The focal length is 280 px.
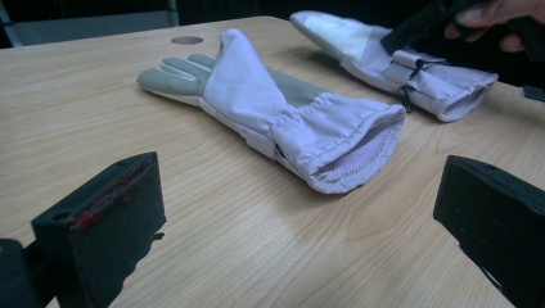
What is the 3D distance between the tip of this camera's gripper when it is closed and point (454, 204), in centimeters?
5.4

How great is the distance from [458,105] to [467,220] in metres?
0.243

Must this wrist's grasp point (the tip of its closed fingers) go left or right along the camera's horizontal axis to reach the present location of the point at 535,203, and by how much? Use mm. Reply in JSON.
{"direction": "right", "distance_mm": 47}

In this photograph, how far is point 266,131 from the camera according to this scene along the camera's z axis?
0.629 feet

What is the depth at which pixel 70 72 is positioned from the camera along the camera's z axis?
0.314 m

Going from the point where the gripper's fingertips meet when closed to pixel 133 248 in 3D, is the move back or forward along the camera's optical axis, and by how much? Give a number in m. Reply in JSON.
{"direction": "back", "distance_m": 0.038}

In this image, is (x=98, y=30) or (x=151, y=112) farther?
(x=98, y=30)

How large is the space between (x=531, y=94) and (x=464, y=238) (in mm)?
371

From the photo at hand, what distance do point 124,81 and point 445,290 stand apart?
33.1 cm

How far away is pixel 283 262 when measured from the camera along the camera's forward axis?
0.460 feet

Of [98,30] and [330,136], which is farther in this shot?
[98,30]

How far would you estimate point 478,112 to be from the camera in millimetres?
292

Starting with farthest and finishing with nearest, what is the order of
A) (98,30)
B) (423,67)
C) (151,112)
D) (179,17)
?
(179,17) > (98,30) > (423,67) > (151,112)

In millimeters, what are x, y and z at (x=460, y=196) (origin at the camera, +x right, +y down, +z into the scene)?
(54, 12, 79)

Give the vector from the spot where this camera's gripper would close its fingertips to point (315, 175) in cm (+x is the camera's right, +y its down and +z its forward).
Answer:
(1.5, 0.6, 5.2)

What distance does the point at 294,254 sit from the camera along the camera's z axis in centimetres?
14.4

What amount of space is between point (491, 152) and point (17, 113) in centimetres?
40.7

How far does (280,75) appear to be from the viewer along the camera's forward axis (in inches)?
10.75

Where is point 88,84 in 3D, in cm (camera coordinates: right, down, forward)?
(-19.4, -7.4, 29.2)

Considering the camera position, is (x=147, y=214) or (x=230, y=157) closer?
(x=147, y=214)

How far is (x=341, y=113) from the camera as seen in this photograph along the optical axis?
18.5 centimetres

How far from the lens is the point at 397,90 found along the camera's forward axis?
11.72 inches

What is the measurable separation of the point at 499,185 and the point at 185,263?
12.9cm

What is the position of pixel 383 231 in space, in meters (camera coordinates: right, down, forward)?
(0.065, 0.045, 0.160)

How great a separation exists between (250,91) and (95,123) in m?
0.133

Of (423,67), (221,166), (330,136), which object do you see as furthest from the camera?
(423,67)

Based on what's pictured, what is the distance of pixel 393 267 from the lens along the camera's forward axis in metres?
0.141
